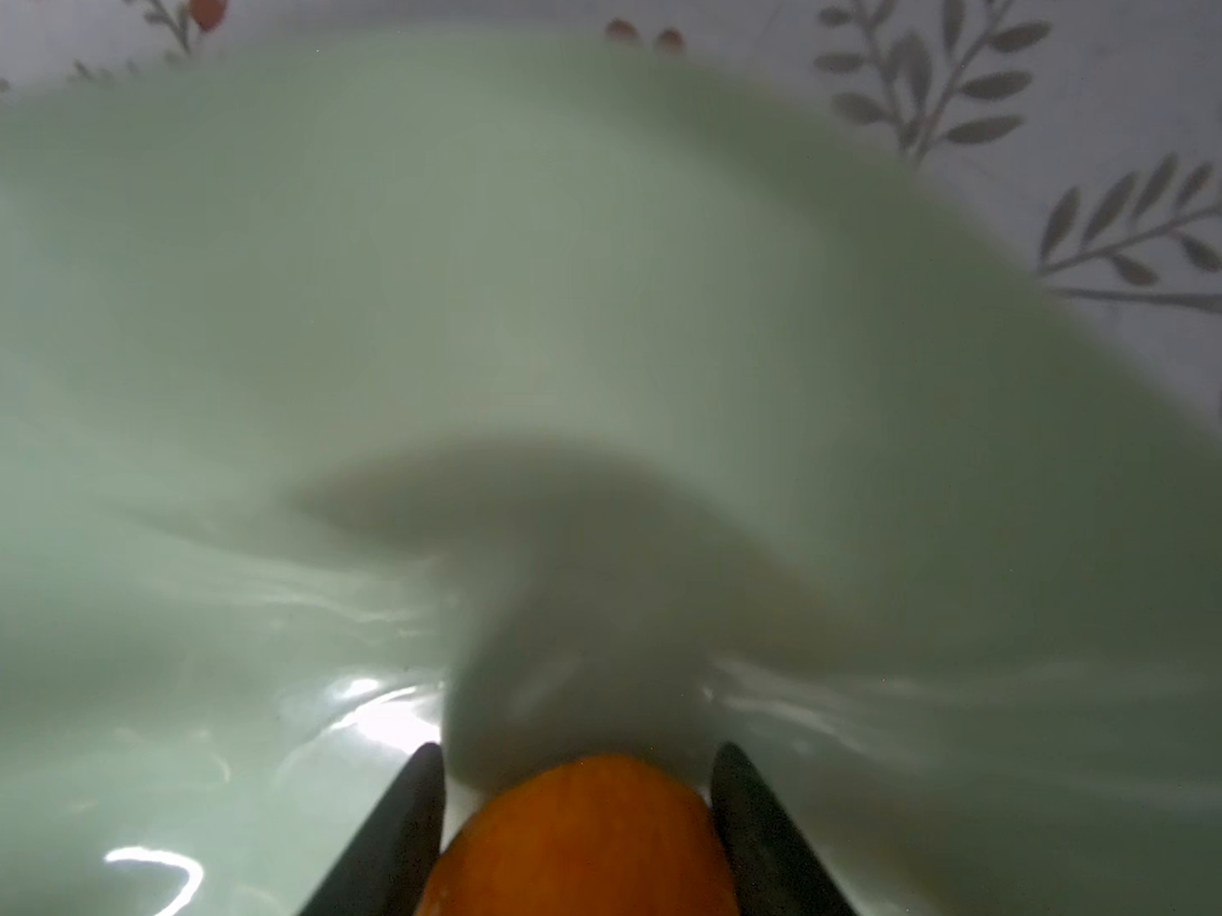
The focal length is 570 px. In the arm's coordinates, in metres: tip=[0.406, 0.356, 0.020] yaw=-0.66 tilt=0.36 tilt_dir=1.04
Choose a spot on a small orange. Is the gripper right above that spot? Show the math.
Small orange: at (579, 878)
Spot straight below the gripper: (577, 778)
Error right in the image ≈ 0.001 m
Error up in the image ≈ -0.003 m
Image right, in the arm's axes = (cos(yaw), sin(yaw)) = (cos(-0.66), sin(-0.66)) = (0.790, -0.613)
Image up, in the arm's axes = (-sin(yaw), cos(yaw)) = (0.613, 0.790)
Move = error right × image right + error up × image up = 0.001 × (0.790, -0.613) + (-0.003) × (0.613, 0.790) = (-0.001, -0.003) m
New position = tip + move = (0.406, 0.356) + (-0.001, -0.003) = (0.405, 0.353) m
Length of the move = √((-0.001)² + (-0.003)²) = 0.003 m
Lined up (within 0.02 m)? 0.003 < 0.02, so yes
